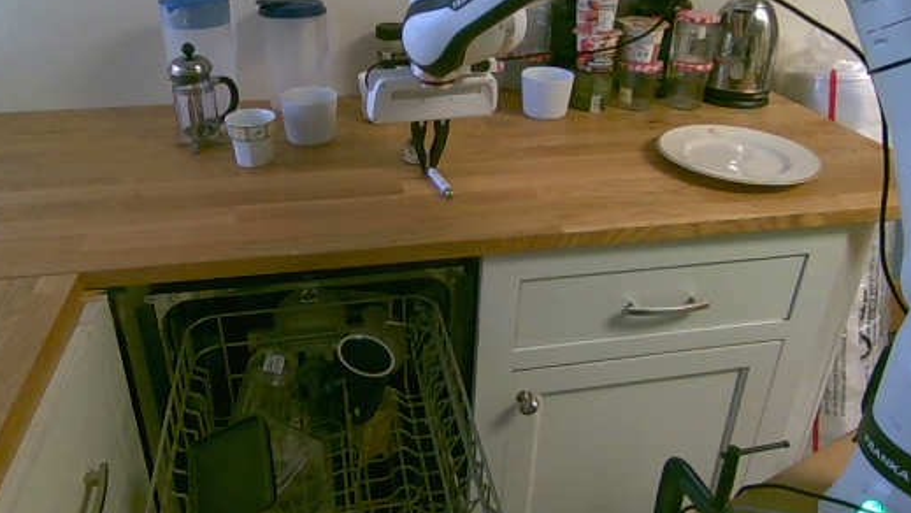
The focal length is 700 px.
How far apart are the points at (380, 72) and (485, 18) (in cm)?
26.2
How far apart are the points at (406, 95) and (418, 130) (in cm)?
6.7
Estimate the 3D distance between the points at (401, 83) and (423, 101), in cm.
4.8
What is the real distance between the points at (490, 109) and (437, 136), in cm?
9.1
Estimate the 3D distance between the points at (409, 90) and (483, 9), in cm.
26.2
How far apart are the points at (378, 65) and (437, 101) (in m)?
0.107
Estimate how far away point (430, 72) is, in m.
0.883
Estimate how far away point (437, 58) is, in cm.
85.9
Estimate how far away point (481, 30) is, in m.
0.814
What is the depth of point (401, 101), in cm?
104.4
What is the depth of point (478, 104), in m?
1.077
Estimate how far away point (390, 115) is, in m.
1.052
